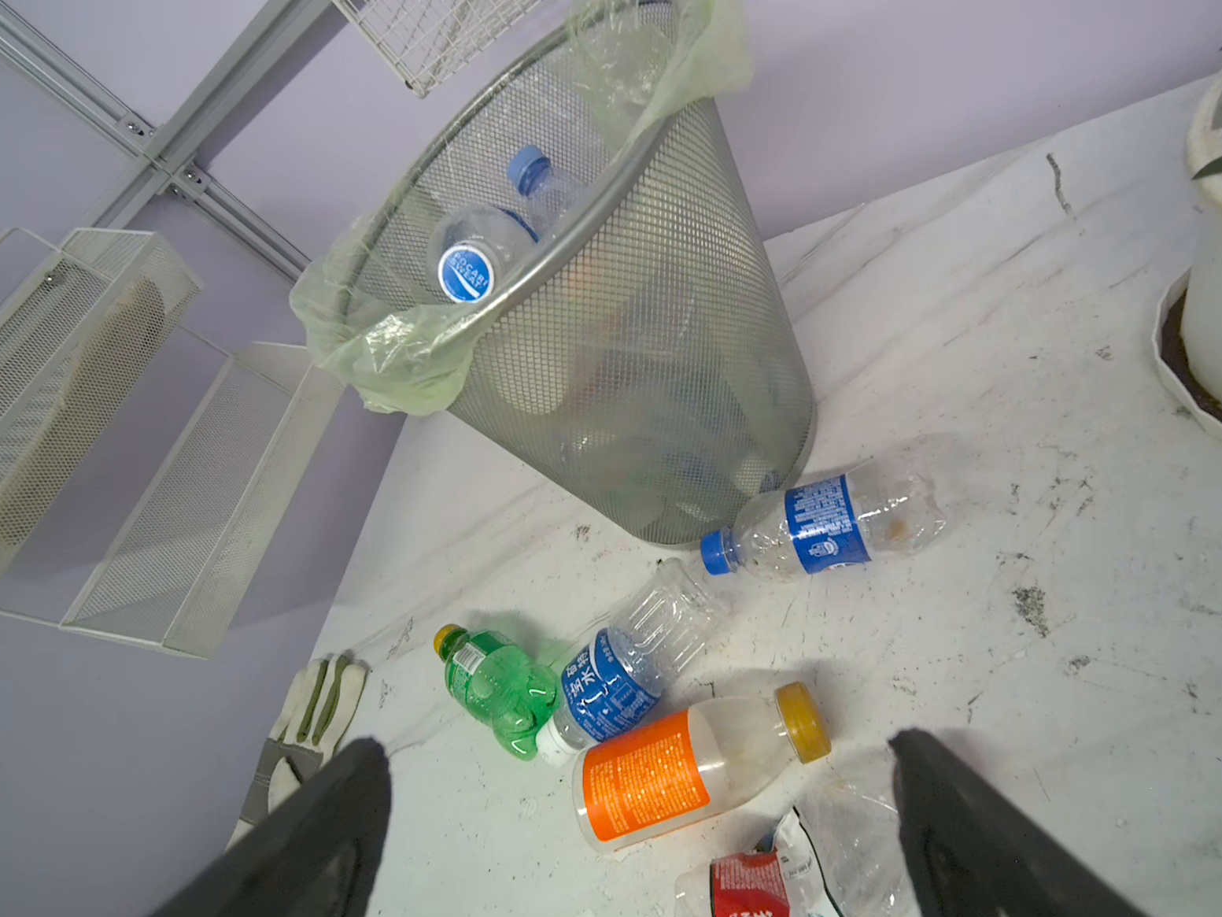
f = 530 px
The actual length of the orange-label bottle at <644, 785> is close to 2.9 inches.
Between the white barcode label at <471, 654> and the orange-label bottle at <644, 785>, the one closer to the camera is the orange-label bottle.
